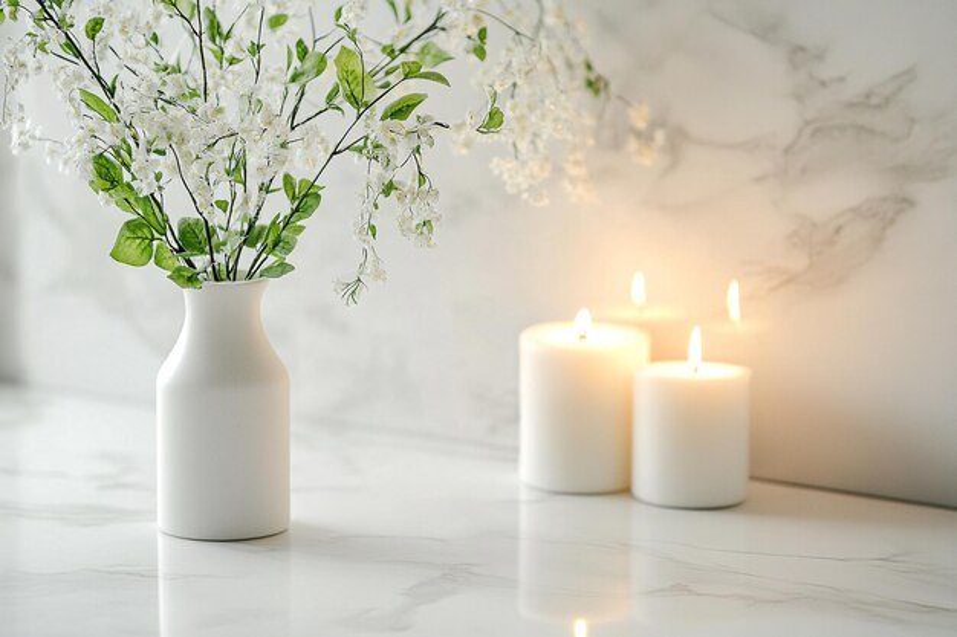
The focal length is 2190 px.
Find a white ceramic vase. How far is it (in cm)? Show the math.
Pixel: (223, 420)
Edges: (223, 283), (223, 539)
Size in pixels = 539 − 283 = 256 px
Real size ≈ 17.3 cm
Depth = focal length × real size ÷ size in pixels = 2190 × 17.3 ÷ 256 = 148.0 cm
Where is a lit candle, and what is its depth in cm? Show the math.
Pixel: (691, 431)
Edges: (687, 507), (697, 327)
Size in pixels = √((697 − 687)² + (507 − 327)²) = 180 px
Real size ≈ 13.0 cm
Depth = focal length × real size ÷ size in pixels = 2190 × 13.0 ÷ 180 = 158.2 cm
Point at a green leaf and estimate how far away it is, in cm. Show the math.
Pixel: (353, 78)
Edges: (343, 48), (361, 106)
Size in pixels = √((361 − 343)² + (106 − 48)²) = 61 px
Real size ≈ 3.9 cm
Depth = focal length × real size ÷ size in pixels = 2190 × 3.9 ÷ 61 = 140.0 cm
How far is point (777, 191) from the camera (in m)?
1.60
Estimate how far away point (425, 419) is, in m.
1.79
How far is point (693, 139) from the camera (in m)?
1.63
